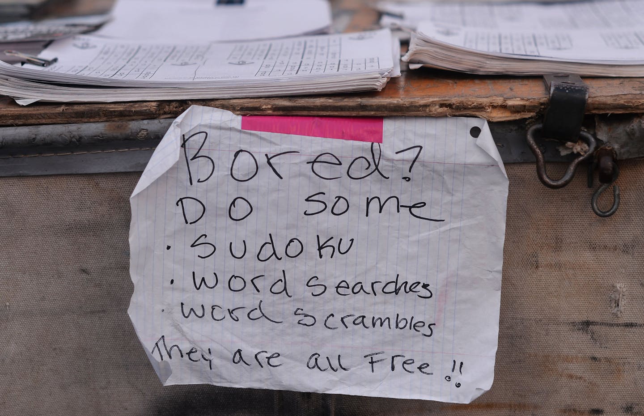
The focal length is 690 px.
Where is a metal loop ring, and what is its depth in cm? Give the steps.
Position in the image: (542, 159)
Endpoints: (534, 156), (590, 156)
Span in pixels = 590 - 534 = 56 px
Actual span: about 4.0 cm
Distance = focal length * actual span / span in pixels = 690 * 4.0 / 56 = 49.3 cm
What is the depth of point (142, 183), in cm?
51.5
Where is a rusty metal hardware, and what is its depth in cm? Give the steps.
Position in the image: (605, 180)
Endpoints: (604, 217), (606, 146)
Span in pixels = sqrt((606 - 604)^2 + (217 - 146)^2) = 71 px
Actual span: about 5.1 cm
Distance = focal length * actual span / span in pixels = 690 * 5.1 / 71 = 49.6 cm
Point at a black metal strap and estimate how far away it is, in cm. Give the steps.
Position in the image: (565, 107)
Endpoints: (561, 140), (567, 74)
Span in pixels = sqrt((567 - 561)^2 + (140 - 74)^2) = 66 px
Actual span: about 4.8 cm
Distance = focal length * actual span / span in pixels = 690 * 4.8 / 66 = 50.2 cm
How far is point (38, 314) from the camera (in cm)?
57.0
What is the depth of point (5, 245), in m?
0.554
